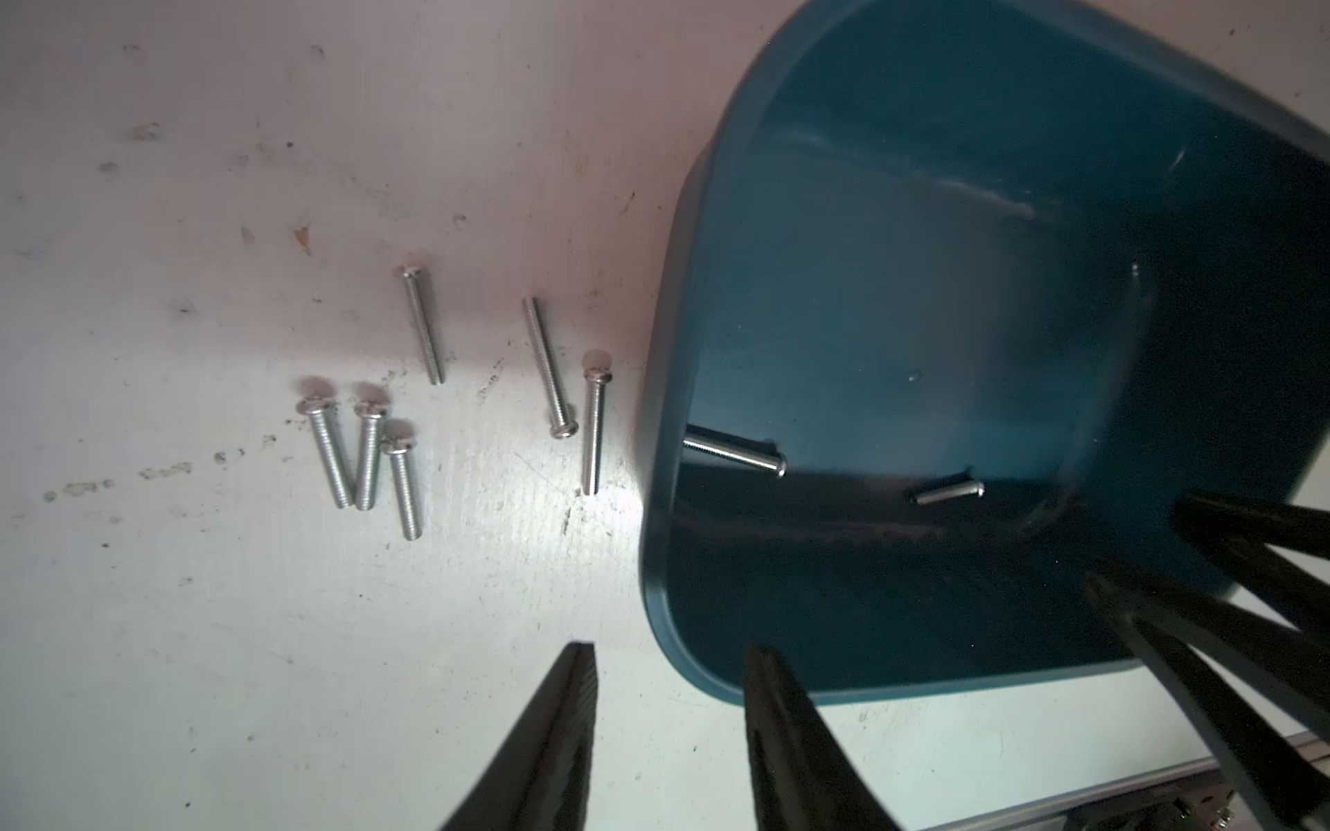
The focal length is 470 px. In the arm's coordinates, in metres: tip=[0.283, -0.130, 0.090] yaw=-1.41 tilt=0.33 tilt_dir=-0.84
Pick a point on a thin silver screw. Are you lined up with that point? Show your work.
Thin silver screw: at (565, 425)
Going straight down, the gripper lands at: (642, 603)
Gap right in the picture ≈ -0.013 m
Gap up in the picture ≈ 0.025 m
Picture right, in the arm's axes = (cos(yaw), sin(yaw)) = (cos(-1.41), sin(-1.41)) = (0.160, -0.987)
Picture up, in the arm's axes = (-sin(yaw), cos(yaw)) = (0.987, 0.160)
Move = gap right * picture right + gap up * picture up = -0.013 * (0.160, -0.987) + 0.025 * (0.987, 0.160) = (0.023, 0.017) m
Target = tip + move = (0.283, -0.130) + (0.023, 0.017) = (0.306, -0.113) m
Distance to move = sqrt(0.023^2 + 0.017^2) = 0.029 m
Lined up (within 0.02 m)? 0.029 >= 0.02, so no
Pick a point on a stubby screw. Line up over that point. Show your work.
Stubby screw: at (371, 410)
Going straight down, the gripper lands at: (642, 603)
Gap right in the picture ≈ -0.068 m
Gap up in the picture ≈ 0.036 m
Picture right, in the arm's axes = (cos(yaw), sin(yaw)) = (cos(-1.41), sin(-1.41)) = (0.160, -0.987)
Picture up, in the arm's axes = (-sin(yaw), cos(yaw)) = (0.987, 0.160)
Move = gap right * picture right + gap up * picture up = -0.068 * (0.160, -0.987) + 0.036 * (0.987, 0.160) = (0.025, 0.073) m
Target = tip + move = (0.283, -0.130) + (0.025, 0.073) = (0.308, -0.057) m
Distance to move = sqrt(0.025^2 + 0.073^2) = 0.077 m
Lined up before the move (within 0.02 m)? 0.077 >= 0.02, so no
